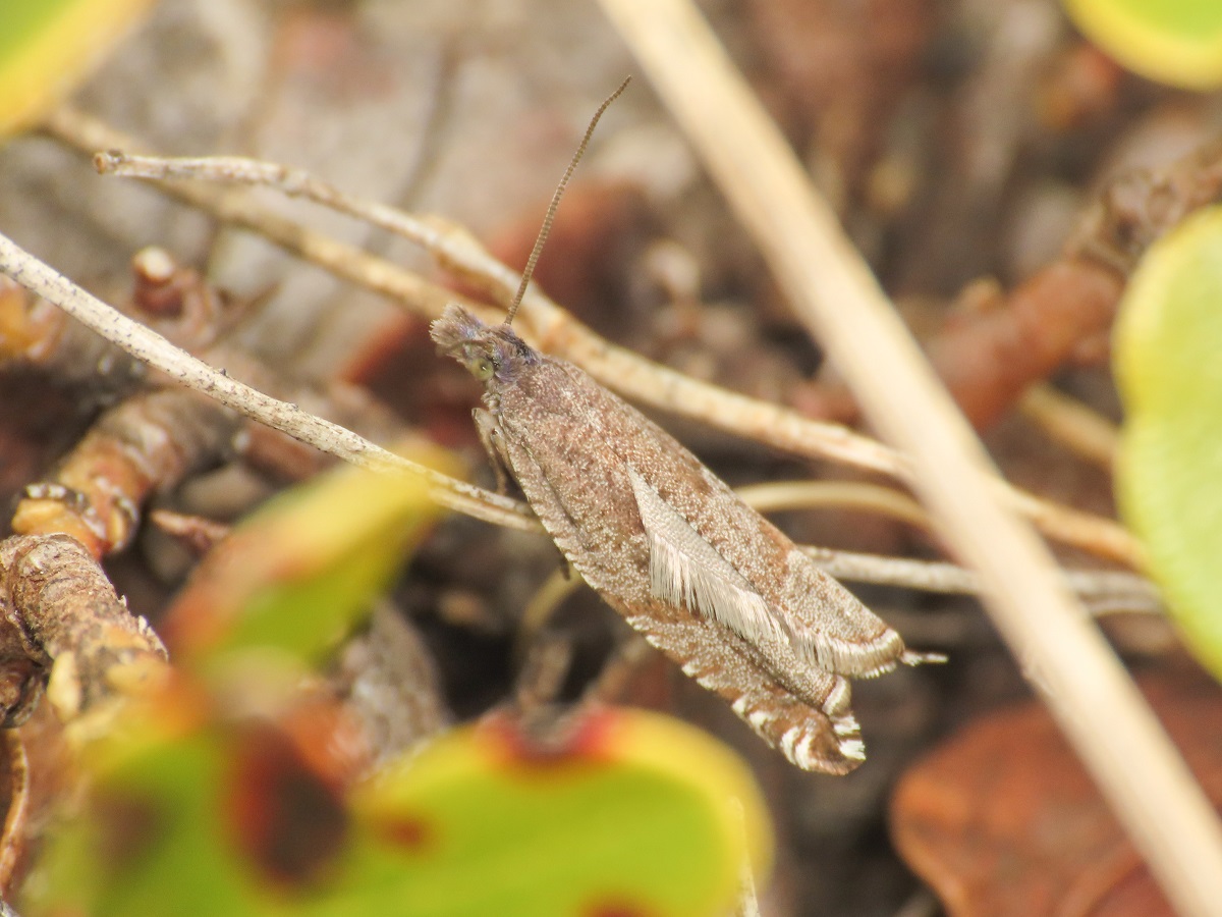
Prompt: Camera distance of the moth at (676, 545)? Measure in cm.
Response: 1.8

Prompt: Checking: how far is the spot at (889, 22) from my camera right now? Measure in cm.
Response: 2.6

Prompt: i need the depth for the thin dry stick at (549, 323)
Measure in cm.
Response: 2.1

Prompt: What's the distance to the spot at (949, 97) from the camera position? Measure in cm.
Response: 2.7

